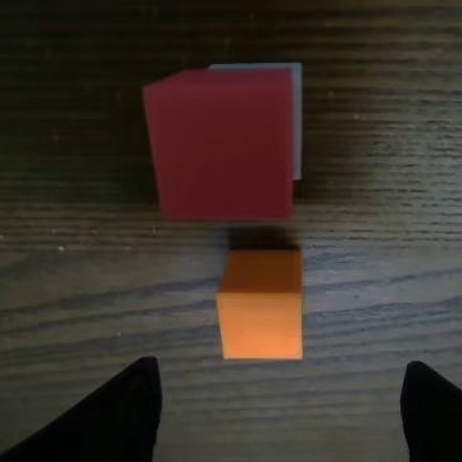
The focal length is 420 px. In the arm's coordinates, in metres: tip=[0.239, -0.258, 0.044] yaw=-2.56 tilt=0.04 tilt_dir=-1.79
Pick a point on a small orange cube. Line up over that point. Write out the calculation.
Small orange cube: pixel (261, 304)
Going straight down, the gripper lands at: (280, 307)
Error right in the picture ≈ -0.006 m
Error up in the picture ≈ 0.000 m
Picture right, in the arm's axes = (cos(yaw), sin(yaw)) = (cos(-2.56), sin(-2.56)) = (-0.836, -0.549)
Picture up, in the arm's axes = (-sin(yaw), cos(yaw)) = (0.549, -0.836)
Move = error right * picture right + error up * picture up = -0.006 * (-0.836, -0.549) + 0.000 * (0.549, -0.836) = (0.005, 0.003) m
Target = tip + move = (0.239, -0.258) + (0.005, 0.003) = (0.244, -0.255) m
Distance to move = sqrt(0.005^2 + 0.003^2) = 0.006 m
Lined up to begin with (within 0.02 m)? 0.006 < 0.02, so yes
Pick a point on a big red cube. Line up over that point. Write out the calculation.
Big red cube: pixel (223, 144)
Going straight down, the gripper lands at: (280, 307)
Error right in the picture ≈ -0.009 m
Error up in the picture ≈ 0.056 m
Picture right, in the arm's axes = (cos(yaw), sin(yaw)) = (cos(-2.56), sin(-2.56)) = (-0.836, -0.549)
Picture up, in the arm's axes = (-sin(yaw), cos(yaw)) = (0.549, -0.836)
Move = error right * picture right + error up * picture up = -0.009 * (-0.836, -0.549) + 0.056 * (0.549, -0.836) = (0.038, -0.042) m
Target = tip + move = (0.239, -0.258) + (0.038, -0.042) = (0.277, -0.300) m
Distance to move = sqrt(0.038^2 + (-0.042)^2) = 0.057 m
Lined up to begin with (within 0.02 m)? 0.057 >= 0.02, so no
